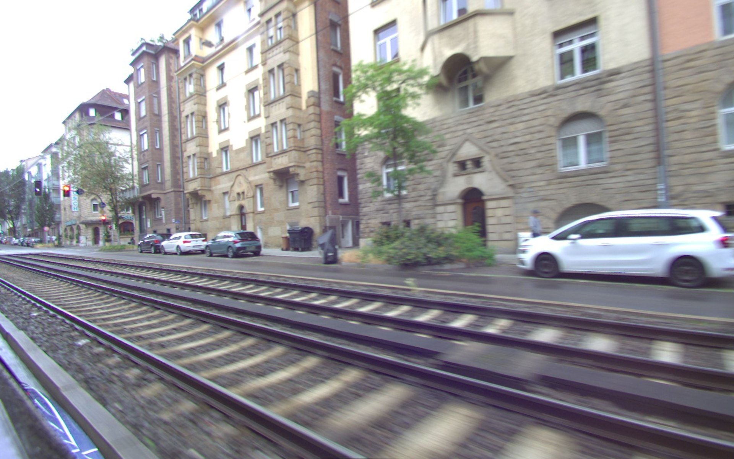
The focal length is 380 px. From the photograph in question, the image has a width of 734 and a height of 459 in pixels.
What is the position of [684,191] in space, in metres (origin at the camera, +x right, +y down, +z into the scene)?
(9.98, -1.10, 11.78)

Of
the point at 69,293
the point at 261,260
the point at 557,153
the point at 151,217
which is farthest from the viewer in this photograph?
the point at 151,217

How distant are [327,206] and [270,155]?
497cm

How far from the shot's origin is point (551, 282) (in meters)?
9.67

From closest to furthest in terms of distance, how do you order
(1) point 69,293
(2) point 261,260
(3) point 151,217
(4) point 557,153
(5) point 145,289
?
(5) point 145,289 → (1) point 69,293 → (4) point 557,153 → (2) point 261,260 → (3) point 151,217

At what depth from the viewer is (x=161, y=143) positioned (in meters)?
37.3

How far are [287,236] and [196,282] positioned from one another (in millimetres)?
12598

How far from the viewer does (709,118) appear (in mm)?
11382

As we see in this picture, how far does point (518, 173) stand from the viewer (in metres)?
15.0

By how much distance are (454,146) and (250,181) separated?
52.7ft

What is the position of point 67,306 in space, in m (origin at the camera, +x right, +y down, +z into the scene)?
(-6.48, 1.69, 8.42)

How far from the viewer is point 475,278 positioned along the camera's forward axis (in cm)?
1042

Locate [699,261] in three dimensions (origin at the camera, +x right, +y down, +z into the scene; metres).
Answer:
(7.08, 0.68, 7.99)

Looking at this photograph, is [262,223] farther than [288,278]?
Yes

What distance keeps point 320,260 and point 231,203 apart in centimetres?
1407

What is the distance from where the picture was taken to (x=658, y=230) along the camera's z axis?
27.7ft

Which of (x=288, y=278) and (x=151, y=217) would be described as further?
(x=151, y=217)

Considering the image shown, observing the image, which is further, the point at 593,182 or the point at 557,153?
the point at 557,153

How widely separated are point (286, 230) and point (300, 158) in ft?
15.1

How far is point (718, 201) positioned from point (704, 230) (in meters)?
4.82

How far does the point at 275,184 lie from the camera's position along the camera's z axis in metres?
24.7

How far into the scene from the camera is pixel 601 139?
13687 mm

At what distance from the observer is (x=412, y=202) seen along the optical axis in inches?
722
